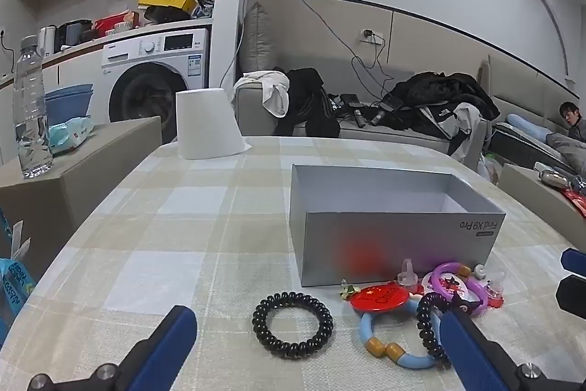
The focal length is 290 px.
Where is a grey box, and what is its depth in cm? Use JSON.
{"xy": [356, 221], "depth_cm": 19.1}
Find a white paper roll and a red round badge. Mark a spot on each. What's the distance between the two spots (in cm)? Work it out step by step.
White paper roll: pixel (207, 123), depth ~ 43.1 cm
Red round badge: pixel (379, 298), depth ~ 18.9 cm
Gap across the image ~ 32.2 cm
Depth gap = 43.1 - 18.9 = 24.2 cm
Straight-line distance = sqrt(gap across the image**2 + depth gap**2) = sqrt(32.2**2 + 24.2**2) = 40.3 cm
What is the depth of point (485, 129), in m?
1.343
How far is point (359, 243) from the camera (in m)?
0.202
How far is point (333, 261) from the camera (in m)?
0.206
